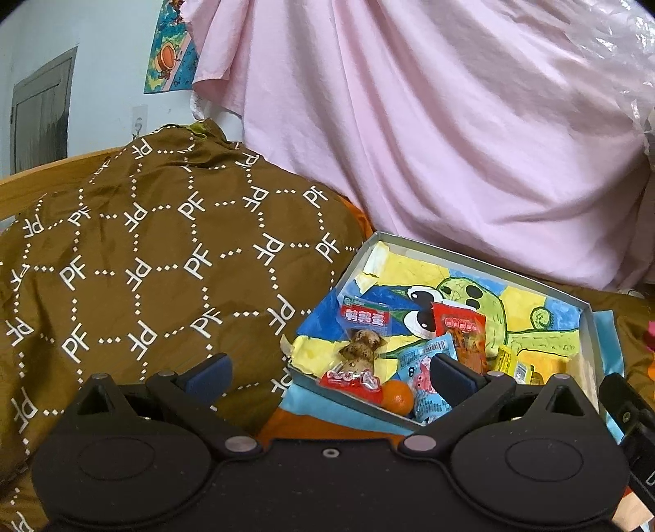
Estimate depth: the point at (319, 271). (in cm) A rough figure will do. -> Around 33 cm.
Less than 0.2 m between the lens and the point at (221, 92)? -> no
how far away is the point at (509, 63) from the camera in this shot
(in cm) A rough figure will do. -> It's roughly 33 cm from the lens.
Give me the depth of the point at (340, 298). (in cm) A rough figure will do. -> Roughly 36 cm.
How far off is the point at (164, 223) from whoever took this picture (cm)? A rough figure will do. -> 30 cm from the camera.
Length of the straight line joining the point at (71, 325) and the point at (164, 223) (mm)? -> About 154 mm.
